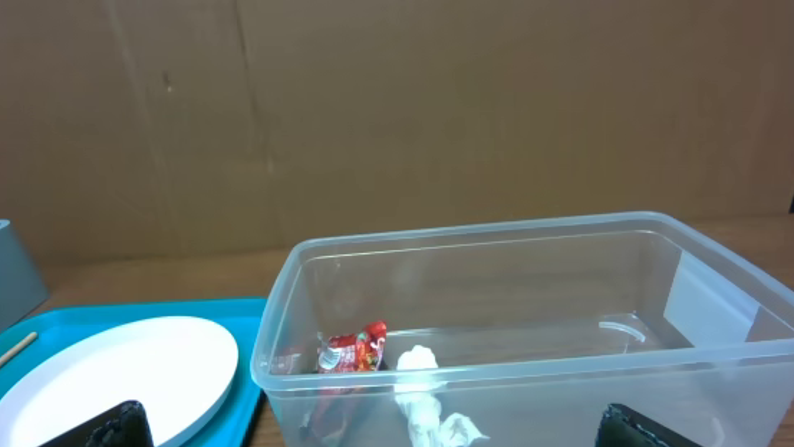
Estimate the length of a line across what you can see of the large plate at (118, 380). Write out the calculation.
Physical size ≈ 18.1 cm
Edge pixels: (5, 395), (230, 384)
Apparent size = √((230 − 5)² + (395 − 384)²) = 225 px
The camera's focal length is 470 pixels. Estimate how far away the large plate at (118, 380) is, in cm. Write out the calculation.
Distance from the camera = focal length × physical size / apparent size = 470 × 18.1 / 225 = 37.8 cm
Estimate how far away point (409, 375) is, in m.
0.25
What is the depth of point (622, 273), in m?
0.42
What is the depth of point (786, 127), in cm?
56.5
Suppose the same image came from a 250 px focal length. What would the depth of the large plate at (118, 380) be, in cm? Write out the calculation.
Distance from the camera = focal length × physical size / apparent size = 250 × 18.1 / 225 = 20.1 cm
